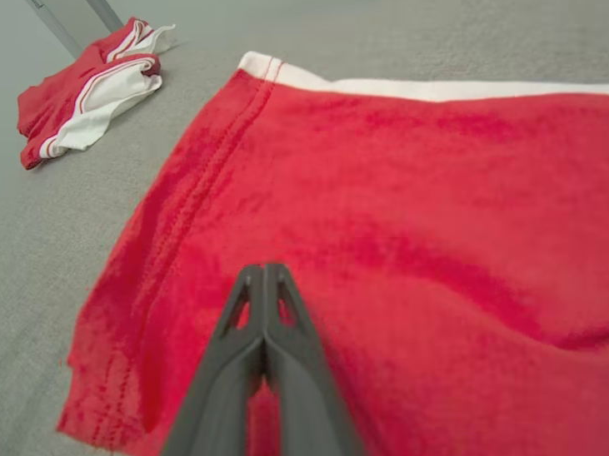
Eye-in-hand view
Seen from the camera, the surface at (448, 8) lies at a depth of 11.1 inches.
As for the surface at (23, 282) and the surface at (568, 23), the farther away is the surface at (23, 282).
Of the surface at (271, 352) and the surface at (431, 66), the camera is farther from the surface at (431, 66).
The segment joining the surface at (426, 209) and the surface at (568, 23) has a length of 6.4 inches.
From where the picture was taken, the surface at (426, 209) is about 5.1 inches away.
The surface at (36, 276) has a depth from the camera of 10.5 inches.
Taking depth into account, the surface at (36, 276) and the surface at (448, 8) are 13.1 inches apart.
